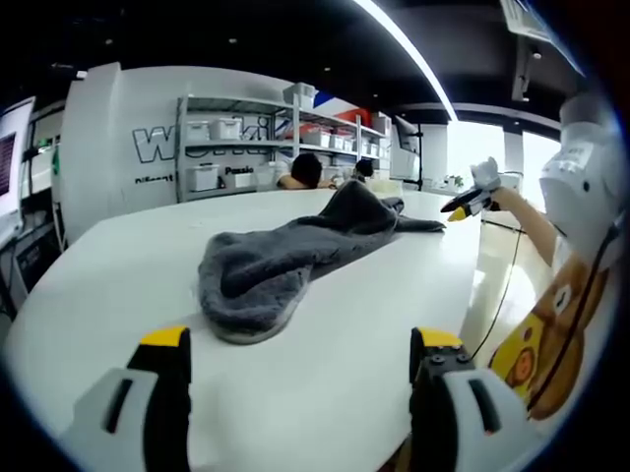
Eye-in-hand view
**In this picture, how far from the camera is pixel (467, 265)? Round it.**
About 12 inches

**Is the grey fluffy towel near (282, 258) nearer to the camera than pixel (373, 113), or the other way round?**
The grey fluffy towel near (282, 258)

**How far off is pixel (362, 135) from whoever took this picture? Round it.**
About 168 inches

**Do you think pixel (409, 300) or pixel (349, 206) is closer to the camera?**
Pixel (409, 300)

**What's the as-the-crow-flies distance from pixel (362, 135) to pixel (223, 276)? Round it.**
About 192 inches

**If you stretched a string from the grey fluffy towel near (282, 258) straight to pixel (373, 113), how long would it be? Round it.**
About 223 inches

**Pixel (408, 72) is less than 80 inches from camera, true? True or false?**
False

